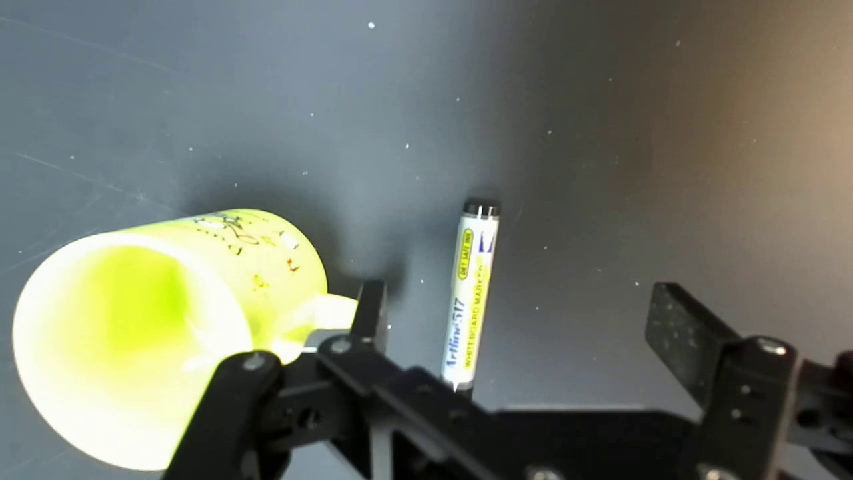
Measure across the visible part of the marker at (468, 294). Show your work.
Real span: about 1.8 cm
Edge pixels: (451, 292), (487, 298)
Span in the image = sqrt((487 - 451)^2 + (298 - 292)^2) = 36 px
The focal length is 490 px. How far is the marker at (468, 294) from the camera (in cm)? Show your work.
Distance from the camera = focal length * real span / span in the image = 490 * 1.8 / 36 = 24.5 cm
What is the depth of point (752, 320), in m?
0.245
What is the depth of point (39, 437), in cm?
28.6
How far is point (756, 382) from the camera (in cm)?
9.5
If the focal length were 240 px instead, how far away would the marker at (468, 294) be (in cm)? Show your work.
Distance from the camera = focal length * real span / span in the image = 240 * 1.8 / 36 = 12.0 cm
